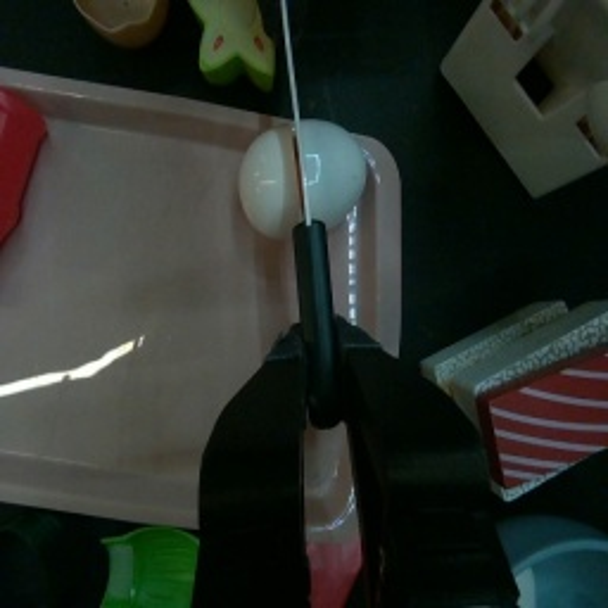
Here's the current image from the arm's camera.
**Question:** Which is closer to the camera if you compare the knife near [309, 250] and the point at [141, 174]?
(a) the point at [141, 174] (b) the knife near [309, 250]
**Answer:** b

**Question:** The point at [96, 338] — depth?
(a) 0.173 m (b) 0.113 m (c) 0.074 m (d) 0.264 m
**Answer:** a

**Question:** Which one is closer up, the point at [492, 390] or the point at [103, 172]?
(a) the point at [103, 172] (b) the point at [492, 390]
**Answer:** b

